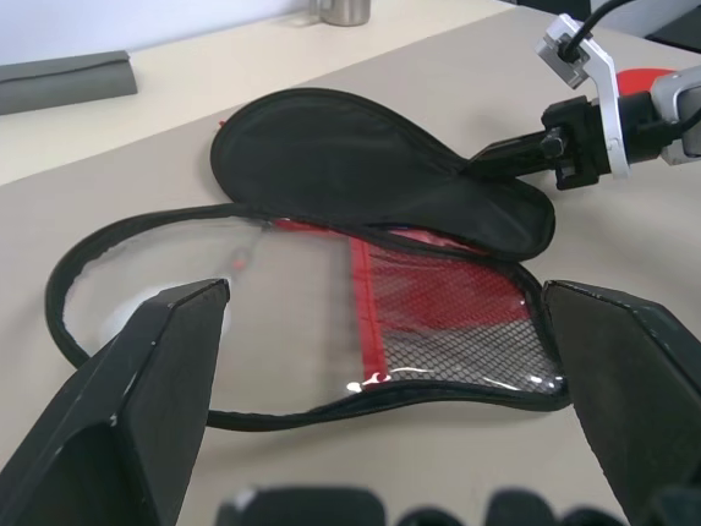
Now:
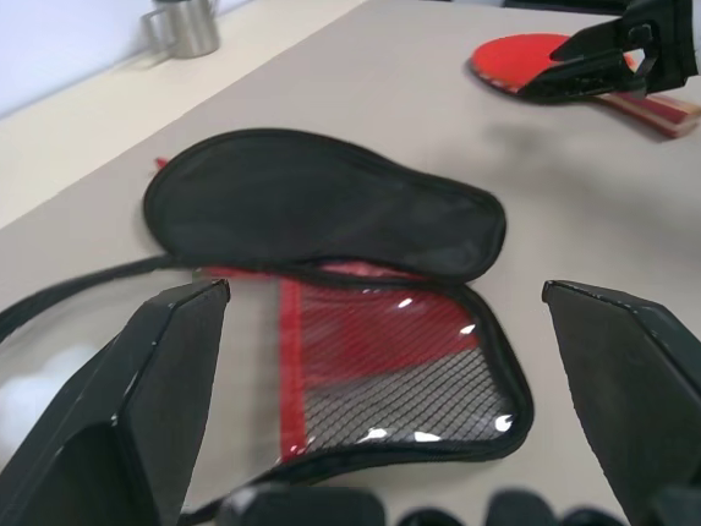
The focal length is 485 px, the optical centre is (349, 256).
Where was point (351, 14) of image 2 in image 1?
[494, 17]
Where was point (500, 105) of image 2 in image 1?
hidden
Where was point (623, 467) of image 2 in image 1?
on the gripper
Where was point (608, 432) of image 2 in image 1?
on the gripper
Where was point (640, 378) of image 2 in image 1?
on the gripper
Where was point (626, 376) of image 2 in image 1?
on the gripper
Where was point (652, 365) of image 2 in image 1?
on the gripper
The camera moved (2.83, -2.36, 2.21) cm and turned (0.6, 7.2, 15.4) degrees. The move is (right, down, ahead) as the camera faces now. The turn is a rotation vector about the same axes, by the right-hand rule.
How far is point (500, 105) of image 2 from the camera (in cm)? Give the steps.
Same point in image 1: hidden, so can't triangulate
Depth by eye ≈ 45.7 cm
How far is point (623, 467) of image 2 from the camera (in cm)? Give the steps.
Same point in image 1: it moves with the camera, so can't triangulate
Depth by eye ≈ 7.6 cm
